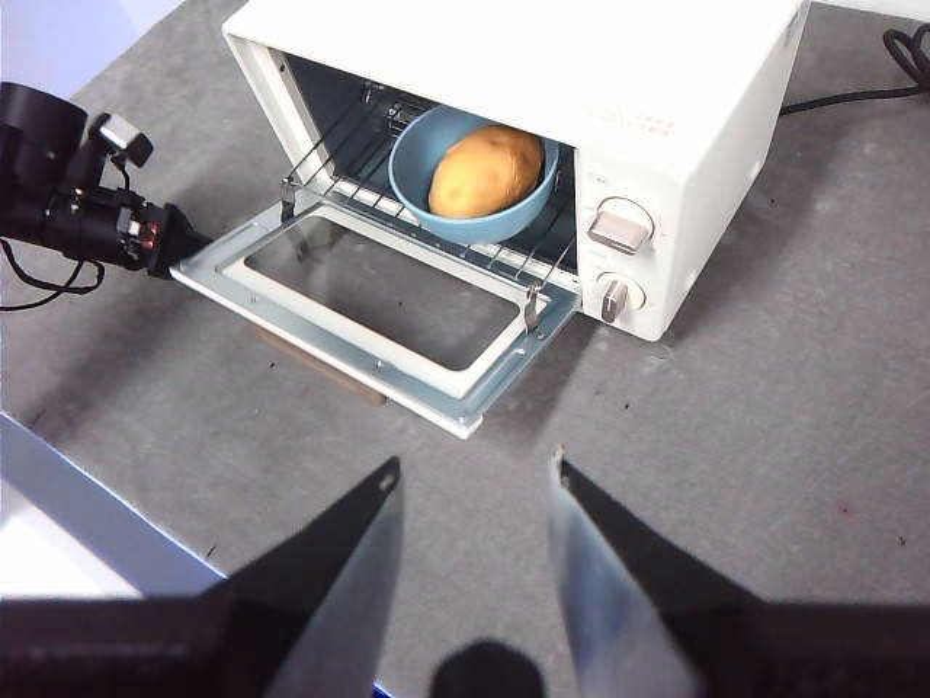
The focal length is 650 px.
left-right and up-down from the gripper axis to the potato at 483,170:
0.5 centimeters to the right / 2.2 centimeters up
